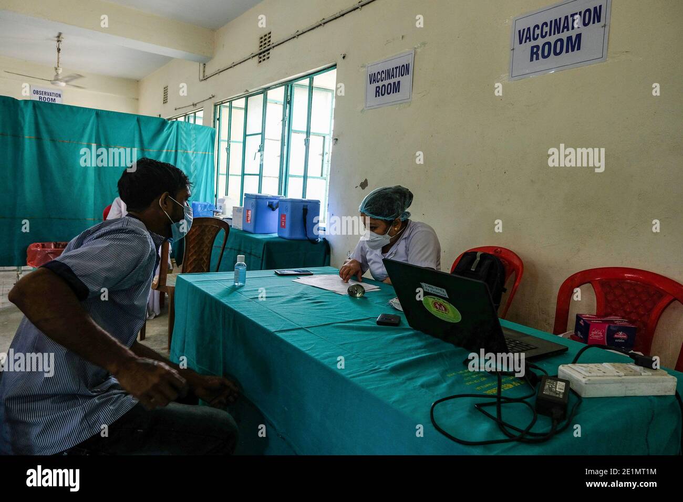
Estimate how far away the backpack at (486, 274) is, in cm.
236.9
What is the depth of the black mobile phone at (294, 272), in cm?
246.5
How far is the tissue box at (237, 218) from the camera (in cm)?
433.2
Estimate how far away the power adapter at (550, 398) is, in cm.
89.8
